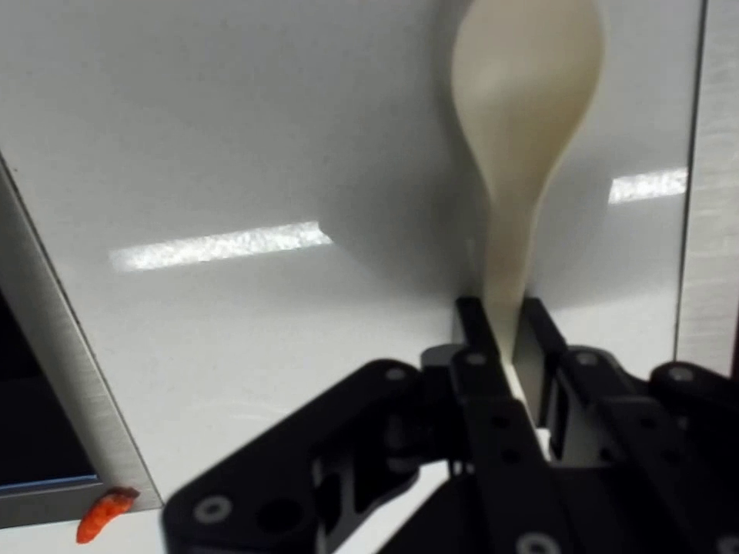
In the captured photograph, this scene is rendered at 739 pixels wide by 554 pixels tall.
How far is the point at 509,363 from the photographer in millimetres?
169

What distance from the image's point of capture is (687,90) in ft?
0.45

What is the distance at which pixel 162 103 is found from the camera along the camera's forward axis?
146mm

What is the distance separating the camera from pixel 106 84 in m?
0.14

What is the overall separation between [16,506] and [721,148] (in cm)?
25.5

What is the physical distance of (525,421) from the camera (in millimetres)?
97

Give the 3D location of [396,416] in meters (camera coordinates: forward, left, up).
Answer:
(0.114, -0.006, -0.028)

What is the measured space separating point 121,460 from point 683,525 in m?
0.18

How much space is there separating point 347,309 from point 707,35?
11.6cm

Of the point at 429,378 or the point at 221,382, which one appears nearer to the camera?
the point at 429,378

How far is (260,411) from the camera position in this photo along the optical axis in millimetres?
187

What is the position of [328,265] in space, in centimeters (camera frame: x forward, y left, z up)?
(16.3, 1.2, 0.3)

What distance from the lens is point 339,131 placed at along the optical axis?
146 millimetres

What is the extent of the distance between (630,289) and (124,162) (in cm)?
14.5

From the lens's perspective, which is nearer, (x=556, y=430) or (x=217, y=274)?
(x=556, y=430)

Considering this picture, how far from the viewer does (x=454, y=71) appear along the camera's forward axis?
0.437ft

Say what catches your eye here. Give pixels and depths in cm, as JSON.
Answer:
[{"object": "spoon", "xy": [528, 72], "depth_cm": 13.3}]

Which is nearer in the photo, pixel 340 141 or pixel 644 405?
pixel 644 405
